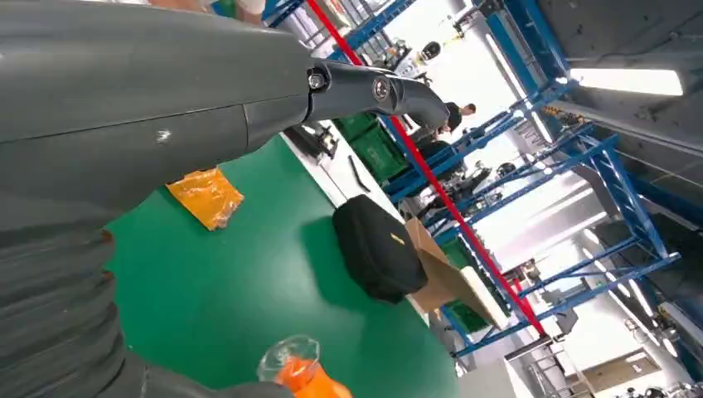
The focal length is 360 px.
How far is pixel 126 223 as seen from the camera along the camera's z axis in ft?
1.30

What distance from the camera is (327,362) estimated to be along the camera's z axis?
1.756ft
